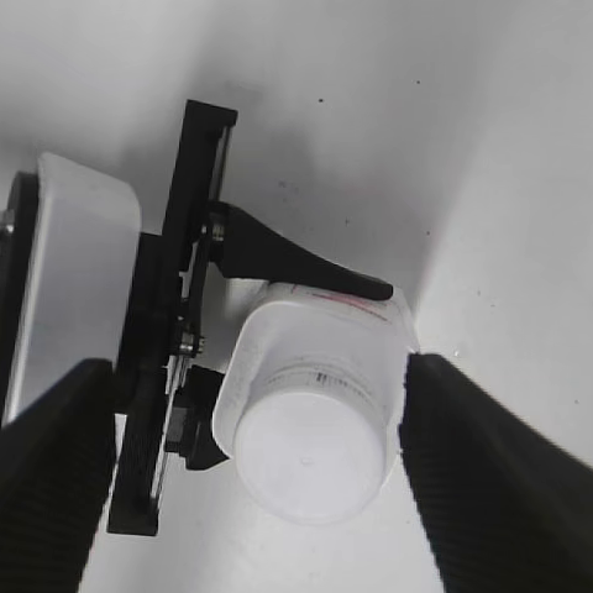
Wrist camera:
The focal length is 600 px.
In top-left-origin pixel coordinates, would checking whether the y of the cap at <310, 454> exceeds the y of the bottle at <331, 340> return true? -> yes
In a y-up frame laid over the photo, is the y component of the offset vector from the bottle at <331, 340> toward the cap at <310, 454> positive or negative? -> negative
